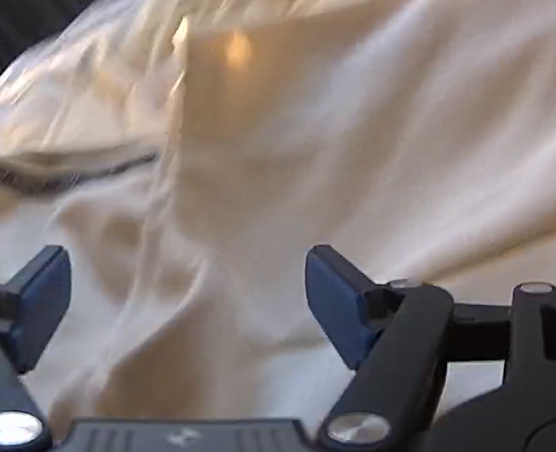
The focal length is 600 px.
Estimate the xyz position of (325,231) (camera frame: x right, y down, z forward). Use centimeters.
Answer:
(1.9, 0.2, 24.1)

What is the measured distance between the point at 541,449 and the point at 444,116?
0.632 ft

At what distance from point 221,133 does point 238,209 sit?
0.149ft

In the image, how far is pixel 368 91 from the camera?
26.0 cm

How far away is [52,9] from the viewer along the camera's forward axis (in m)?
1.632

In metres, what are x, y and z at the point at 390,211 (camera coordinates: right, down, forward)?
(0.044, -0.005, 0.229)

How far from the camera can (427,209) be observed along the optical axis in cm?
21.9

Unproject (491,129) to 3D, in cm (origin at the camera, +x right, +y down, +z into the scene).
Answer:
(8.3, -3.4, 21.9)

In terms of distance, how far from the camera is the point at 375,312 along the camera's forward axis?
0.326ft

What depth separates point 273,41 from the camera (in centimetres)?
30.1

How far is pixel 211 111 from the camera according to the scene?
0.294 meters

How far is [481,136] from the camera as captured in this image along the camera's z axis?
0.220 metres

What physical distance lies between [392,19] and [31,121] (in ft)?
1.213

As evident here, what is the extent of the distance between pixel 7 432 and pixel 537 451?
0.185 ft

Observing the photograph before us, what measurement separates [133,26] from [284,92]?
29.0cm

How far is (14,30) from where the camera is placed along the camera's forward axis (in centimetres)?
169.3

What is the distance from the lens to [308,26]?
0.297 meters
